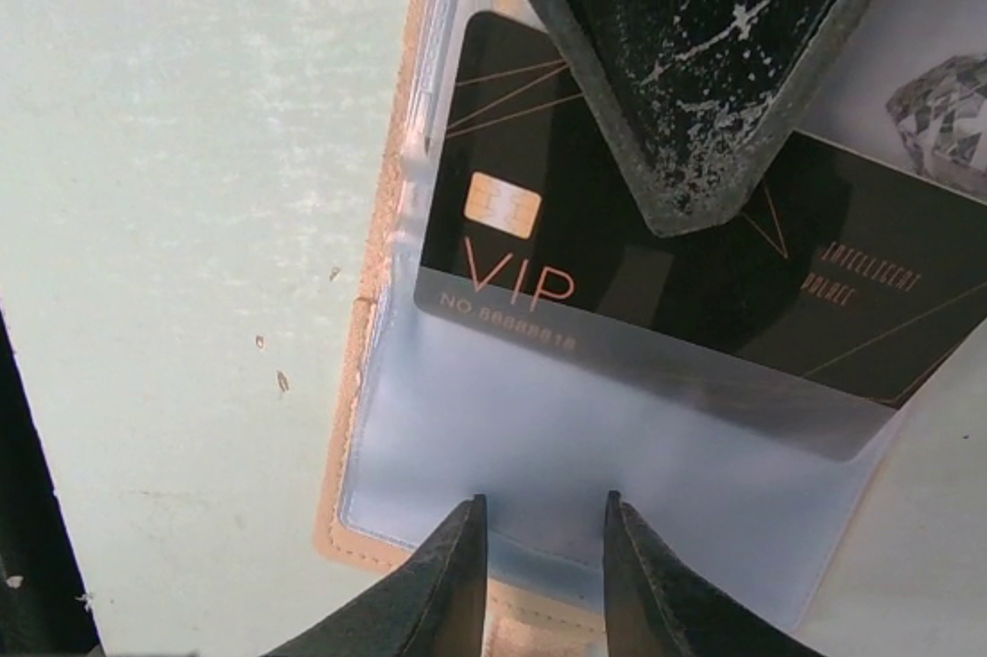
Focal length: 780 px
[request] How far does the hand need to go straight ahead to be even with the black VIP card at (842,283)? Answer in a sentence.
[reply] The axial distance from the jaws to the black VIP card is 0.5 inches.
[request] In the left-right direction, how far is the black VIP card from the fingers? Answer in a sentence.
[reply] The lateral move that lines the hand up with the black VIP card is 1.9 inches right.
